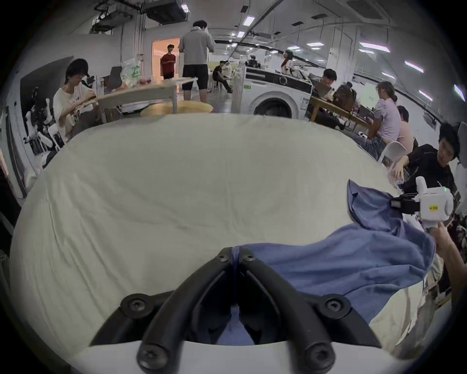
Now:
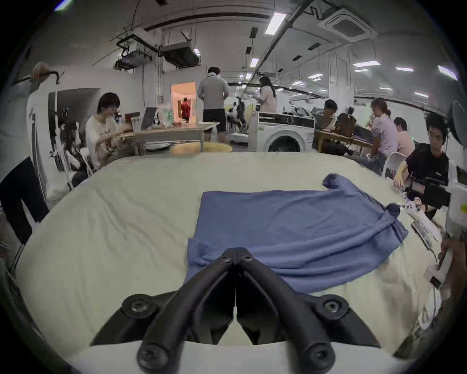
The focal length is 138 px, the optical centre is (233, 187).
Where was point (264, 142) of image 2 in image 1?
[250, 102]
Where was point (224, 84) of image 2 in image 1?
[209, 38]
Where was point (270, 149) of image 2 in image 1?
[256, 111]
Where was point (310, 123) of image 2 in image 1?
[306, 87]
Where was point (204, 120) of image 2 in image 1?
[184, 76]
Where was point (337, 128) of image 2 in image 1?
[336, 100]
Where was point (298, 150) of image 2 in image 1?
[289, 116]
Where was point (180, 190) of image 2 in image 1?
[124, 175]
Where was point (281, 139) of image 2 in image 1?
[270, 101]
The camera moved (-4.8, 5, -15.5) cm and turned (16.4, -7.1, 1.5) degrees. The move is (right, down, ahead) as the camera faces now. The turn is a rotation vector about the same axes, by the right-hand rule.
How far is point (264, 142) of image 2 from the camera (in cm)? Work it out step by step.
In image 1: (250, 102)
Lens distortion: too large to triangulate
Depth by eye ≈ 120.3 cm
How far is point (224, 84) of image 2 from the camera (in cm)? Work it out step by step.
In image 1: (209, 38)
Lens distortion: too large to triangulate
Depth by eye ≈ 197.1 cm
